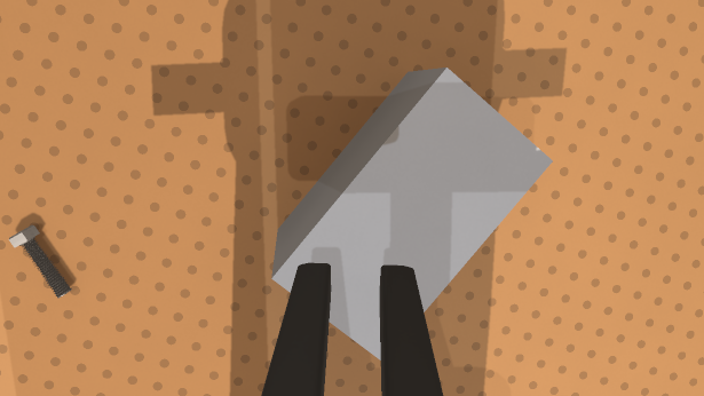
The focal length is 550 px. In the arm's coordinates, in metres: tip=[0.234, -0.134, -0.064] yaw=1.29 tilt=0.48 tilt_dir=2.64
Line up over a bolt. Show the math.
Bolt: at (40, 260)
Where the gripper would land: (348, 255)
Gap right in the image ≈ -0.090 m
Gap up in the image ≈ -0.015 m
Image right, in the arm's axes = (cos(yaw), sin(yaw)) = (cos(1.29), sin(1.29)) = (0.277, 0.961)
Image up, in the arm's axes = (-sin(yaw), cos(yaw)) = (-0.961, 0.277)
Move = gap right * image right + gap up * image up = -0.090 * (0.277, 0.961) + (-0.015) * (-0.961, 0.277) = (-0.011, -0.091) m
New position = tip + move = (0.234, -0.134) + (-0.011, -0.091) = (0.223, -0.225) m
Distance to move = sqrt((-0.011)^2 + (-0.091)^2) = 0.092 m
Lined up already (within 0.02 m)? 0.092 >= 0.02, so no
